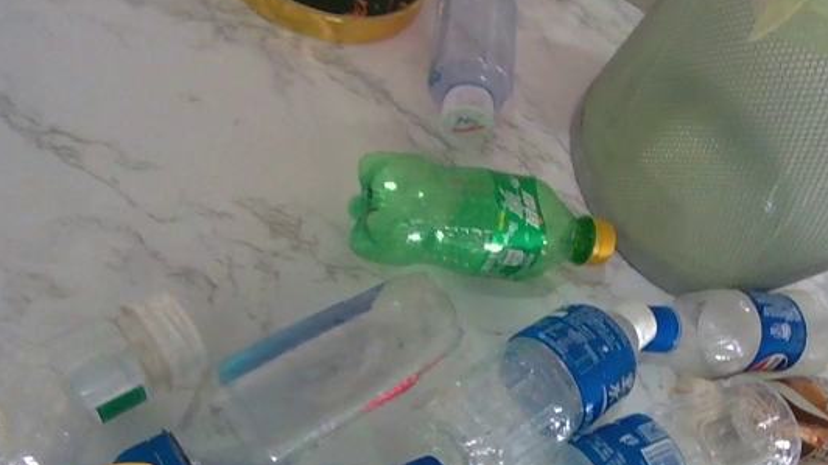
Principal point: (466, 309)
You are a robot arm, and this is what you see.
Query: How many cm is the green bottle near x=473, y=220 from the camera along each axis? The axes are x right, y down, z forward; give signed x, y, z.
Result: (0.4, -4.8, 32.5)
